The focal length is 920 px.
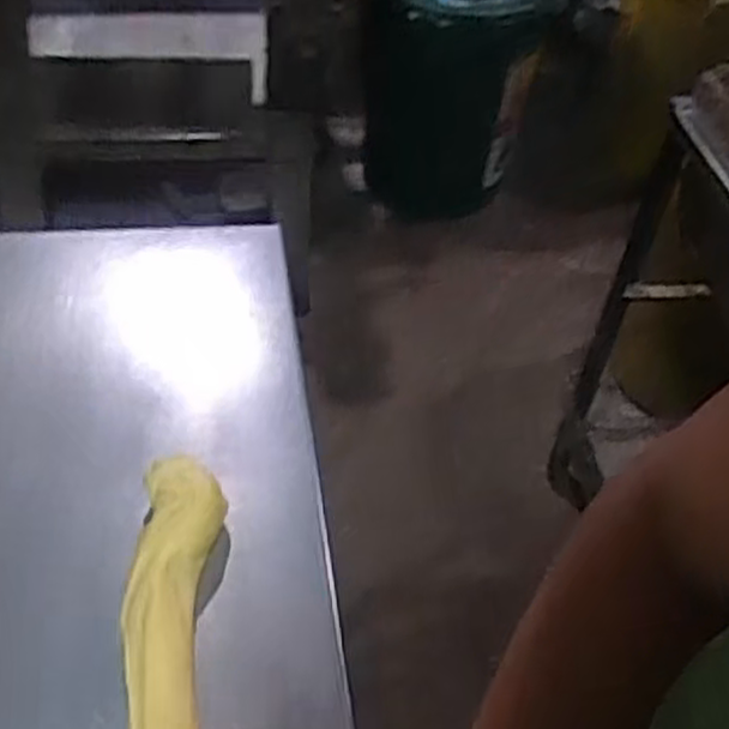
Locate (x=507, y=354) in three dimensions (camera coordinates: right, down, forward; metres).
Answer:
(0.314, -0.013, 2.096)

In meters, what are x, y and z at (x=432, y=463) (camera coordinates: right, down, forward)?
(0.130, 0.202, 1.819)

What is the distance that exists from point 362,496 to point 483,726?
4.374ft

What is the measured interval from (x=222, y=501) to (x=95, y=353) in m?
0.235

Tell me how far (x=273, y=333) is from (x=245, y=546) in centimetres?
26.2

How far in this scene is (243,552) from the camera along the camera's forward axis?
70.3cm

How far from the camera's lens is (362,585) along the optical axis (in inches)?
68.90

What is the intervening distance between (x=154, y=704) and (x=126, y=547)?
17.1 cm

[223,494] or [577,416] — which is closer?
[223,494]

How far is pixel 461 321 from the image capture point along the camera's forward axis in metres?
2.175

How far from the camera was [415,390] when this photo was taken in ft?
6.469

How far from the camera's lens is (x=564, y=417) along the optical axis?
6.145 feet

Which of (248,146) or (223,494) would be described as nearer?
(223,494)

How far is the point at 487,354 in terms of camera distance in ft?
6.868

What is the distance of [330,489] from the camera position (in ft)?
5.711

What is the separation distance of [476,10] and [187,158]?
0.723m

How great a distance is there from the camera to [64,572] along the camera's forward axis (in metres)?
0.700

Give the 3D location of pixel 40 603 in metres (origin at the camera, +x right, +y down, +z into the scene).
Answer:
(-0.251, 0.186, 0.679)

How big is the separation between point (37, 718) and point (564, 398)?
1.449 meters

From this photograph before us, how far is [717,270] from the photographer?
1.503 meters
